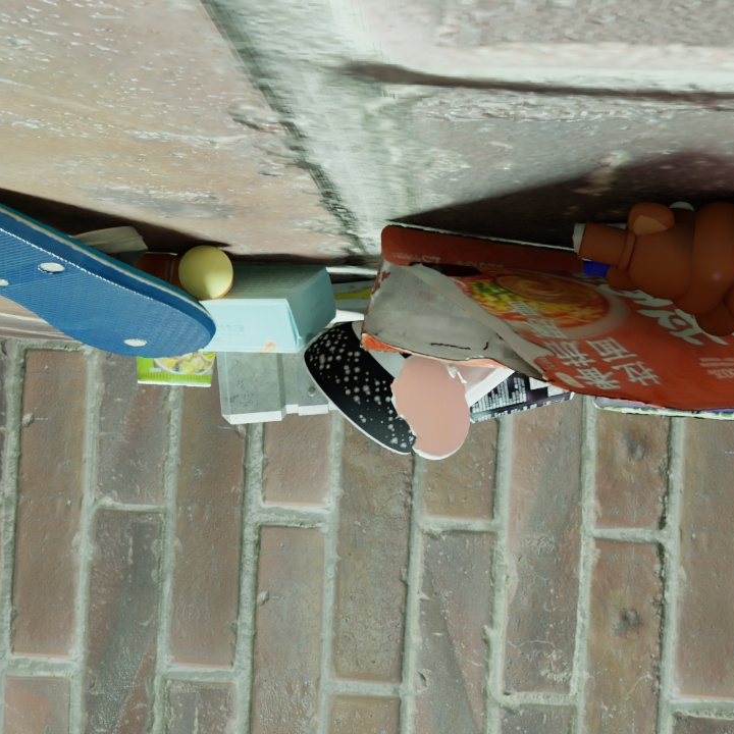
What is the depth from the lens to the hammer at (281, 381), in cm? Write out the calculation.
Edges: (220, 412), (332, 403)
Actual span parallel to the image plane: about 11.9 cm
Span in pixels = sqrt((332 - 220)^2 + (412 - 403)^2) = 112 px
Focal length: about 940 px
Distance = focal length * actual span / span in pixels = 940 * 11.9 / 112 = 99.9 cm
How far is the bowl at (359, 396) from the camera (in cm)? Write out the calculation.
Edges: (321, 334), (410, 454)
Actual span parallel to the image plane: about 12.2 cm
Span in pixels = sqrt((410 - 321)^2 + (454 - 334)^2) = 149 px
Distance = focal length * actual span / span in pixels = 940 * 12.2 / 149 = 77.0 cm
